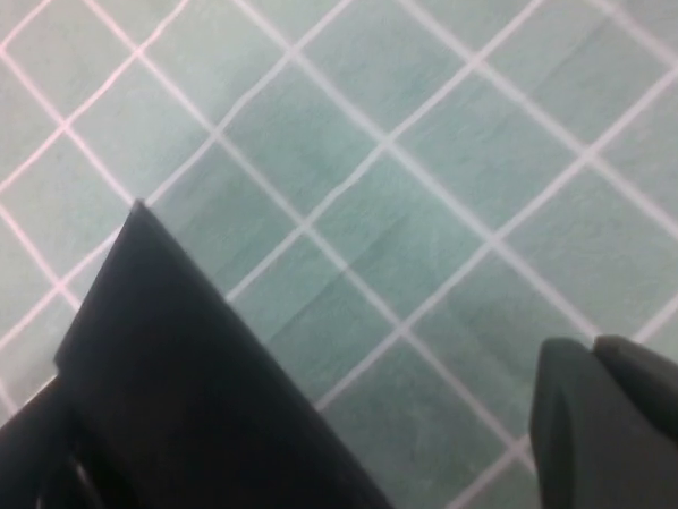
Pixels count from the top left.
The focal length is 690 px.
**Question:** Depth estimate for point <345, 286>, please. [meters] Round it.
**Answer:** Roughly 0.24m

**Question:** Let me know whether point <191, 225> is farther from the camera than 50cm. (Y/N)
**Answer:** N

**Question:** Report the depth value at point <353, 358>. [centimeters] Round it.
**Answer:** Roughly 23cm

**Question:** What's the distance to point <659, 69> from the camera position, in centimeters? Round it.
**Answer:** Roughly 23cm

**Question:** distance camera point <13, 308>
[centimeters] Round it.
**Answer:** Roughly 27cm

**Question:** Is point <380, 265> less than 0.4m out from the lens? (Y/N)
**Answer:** Y

